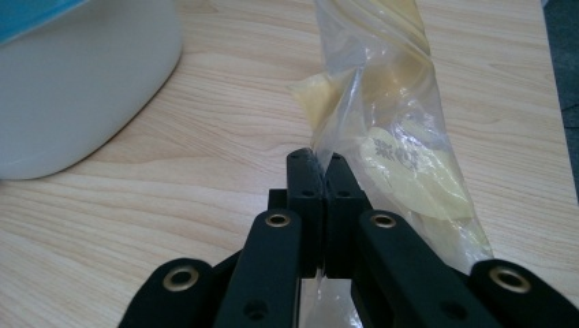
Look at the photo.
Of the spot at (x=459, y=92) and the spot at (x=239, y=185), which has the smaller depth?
The spot at (x=239, y=185)
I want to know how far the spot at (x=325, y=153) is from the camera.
About 123 mm
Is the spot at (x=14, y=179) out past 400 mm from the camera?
No
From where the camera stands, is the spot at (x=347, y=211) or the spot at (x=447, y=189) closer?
The spot at (x=347, y=211)
